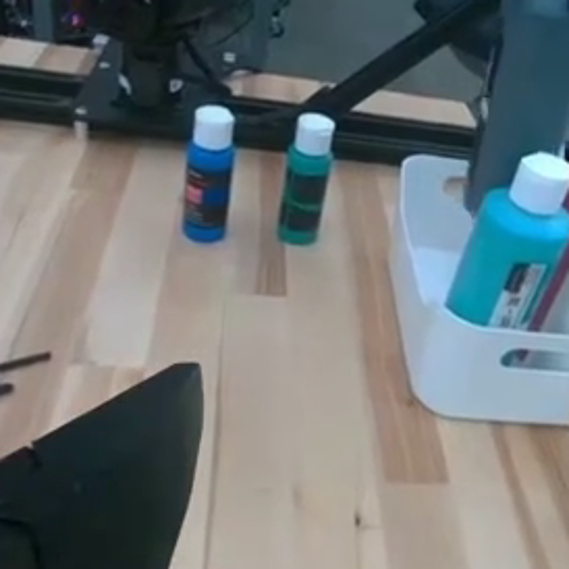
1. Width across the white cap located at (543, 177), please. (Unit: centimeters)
2.7cm
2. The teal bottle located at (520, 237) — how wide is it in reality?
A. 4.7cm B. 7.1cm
A.
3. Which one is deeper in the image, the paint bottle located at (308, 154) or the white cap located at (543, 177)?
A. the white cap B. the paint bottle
B.
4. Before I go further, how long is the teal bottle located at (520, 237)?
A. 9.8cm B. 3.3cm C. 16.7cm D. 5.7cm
A.
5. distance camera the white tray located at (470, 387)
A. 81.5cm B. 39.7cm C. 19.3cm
B.
